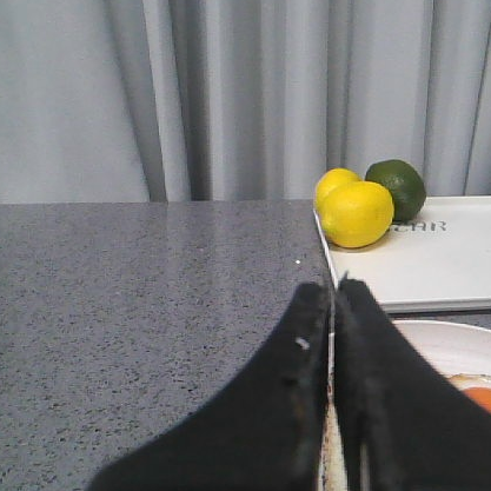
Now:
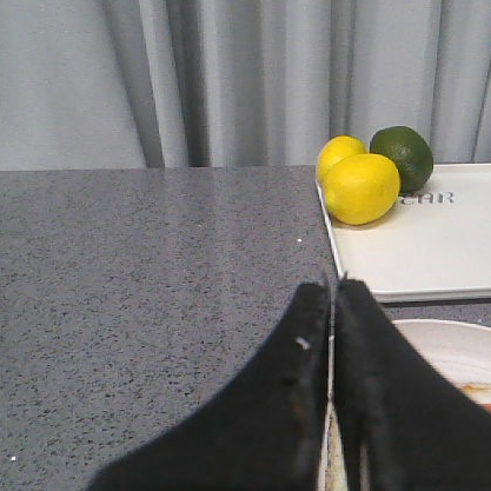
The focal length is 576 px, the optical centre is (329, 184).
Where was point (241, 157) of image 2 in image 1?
[242, 191]
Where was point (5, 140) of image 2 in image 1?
[15, 174]
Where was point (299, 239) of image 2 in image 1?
[298, 261]
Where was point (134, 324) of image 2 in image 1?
[139, 332]
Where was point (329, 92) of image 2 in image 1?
[326, 129]
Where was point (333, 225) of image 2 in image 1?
[330, 248]
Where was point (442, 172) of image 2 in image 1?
[434, 204]
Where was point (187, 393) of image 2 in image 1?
[191, 390]
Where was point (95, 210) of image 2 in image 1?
[101, 236]
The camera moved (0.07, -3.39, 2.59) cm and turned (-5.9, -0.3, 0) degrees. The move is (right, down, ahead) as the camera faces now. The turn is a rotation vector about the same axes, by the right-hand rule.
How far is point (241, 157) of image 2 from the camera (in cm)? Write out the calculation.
Match in image 1: (242, 191)
Lens distortion: small
With the camera's turn undone = (242, 191) rotated by (5.9, 0.3, 0) degrees = (245, 132)
Disparity in y = 132 - 157 = -25 px
Pixels from centre = 132 - 184 = -52 px
Depth = (focal length * move down - pixels from centre * move ahead) / disparity = (576 * (-3.39) - (-52) * 2.59) / (-25) = (-1952.64 - (-134.68)) / (-25) = -1817.96 / (-25) = 72.7 cm
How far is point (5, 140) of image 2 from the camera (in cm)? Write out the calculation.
Match in image 1: (15, 174)
Lens distortion: small
With the camera's turn undone = (15, 174) rotated by (5.9, 0.3, 0) degrees = (17, 114)
Disparity in y = 114 - 140 = -26 px
Pixels from centre = 114 - 184 = -70 px
Depth = (focal length * move down - pixels from centre * move ahead) / disparity = (576 * (-3.39) - (-70) * 2.59) / (-26) = (-1952.64 - (-181.3)) / (-26) = -1771.34 / (-26) = 68.1 cm
